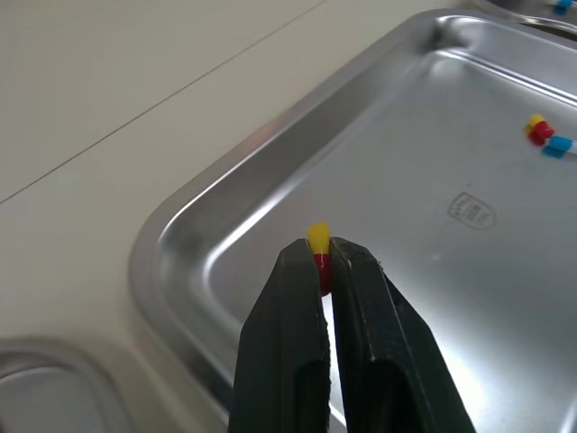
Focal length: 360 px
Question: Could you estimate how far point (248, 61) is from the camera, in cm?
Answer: 29.2

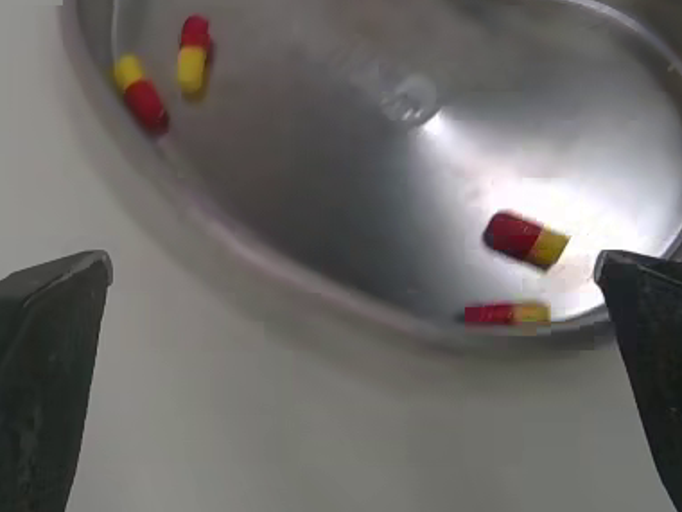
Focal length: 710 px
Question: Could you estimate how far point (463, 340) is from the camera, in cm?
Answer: 14.6

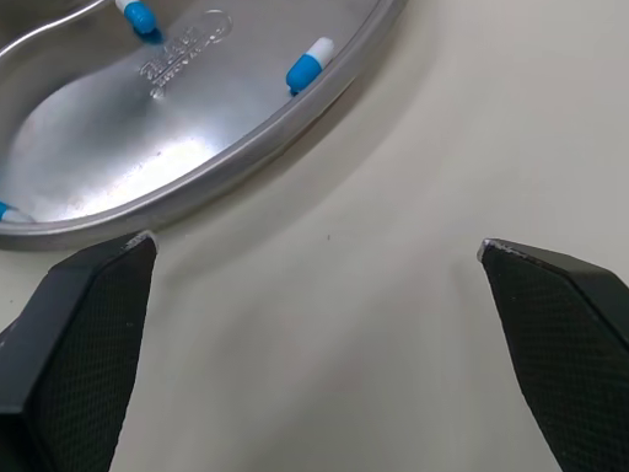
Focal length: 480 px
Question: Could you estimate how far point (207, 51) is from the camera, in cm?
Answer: 16.1

